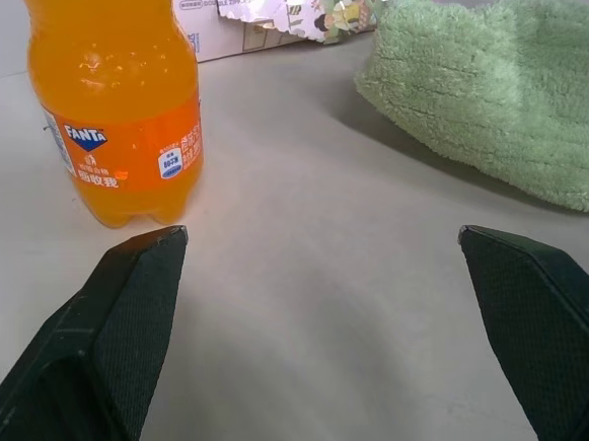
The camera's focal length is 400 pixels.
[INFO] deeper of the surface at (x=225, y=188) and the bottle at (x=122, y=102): The surface at (x=225, y=188)
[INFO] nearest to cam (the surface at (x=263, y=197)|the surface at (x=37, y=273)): The surface at (x=37, y=273)
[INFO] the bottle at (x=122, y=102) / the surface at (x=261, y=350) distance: 9.3 centimetres
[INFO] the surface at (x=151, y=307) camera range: 7.7 centimetres
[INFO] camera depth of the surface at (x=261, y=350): 13.9 centimetres
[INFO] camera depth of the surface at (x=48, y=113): 12.4 centimetres
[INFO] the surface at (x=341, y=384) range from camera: 13.5 centimetres
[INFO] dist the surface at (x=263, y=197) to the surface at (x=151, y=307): 11.8 centimetres
